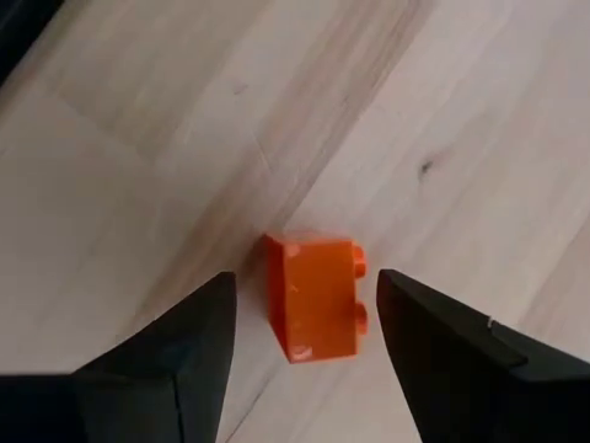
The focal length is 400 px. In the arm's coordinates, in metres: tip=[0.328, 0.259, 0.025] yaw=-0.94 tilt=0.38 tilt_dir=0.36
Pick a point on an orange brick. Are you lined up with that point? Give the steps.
Orange brick: at (316, 299)
Spot straight below the gripper: (305, 288)
Gap right in the image ≈ 0.002 m
Gap up in the image ≈ -0.003 m
Image right, in the arm's axes = (cos(yaw), sin(yaw)) = (cos(-0.94), sin(-0.94)) = (0.590, -0.808)
Image up, in the arm's axes = (-sin(yaw), cos(yaw)) = (0.808, 0.590)
Move = gap right × image right + gap up × image up = 0.002 × (0.590, -0.808) + (-0.003) × (0.808, 0.590) = (-0.001, -0.003) m
Target = tip + move = (0.328, 0.259) + (-0.001, -0.003) = (0.327, 0.256) m
Distance to move = √((-0.001)² + (-0.003)²) = 0.003 m
Lined up (within 0.02 m)? 0.003 < 0.02, so yes
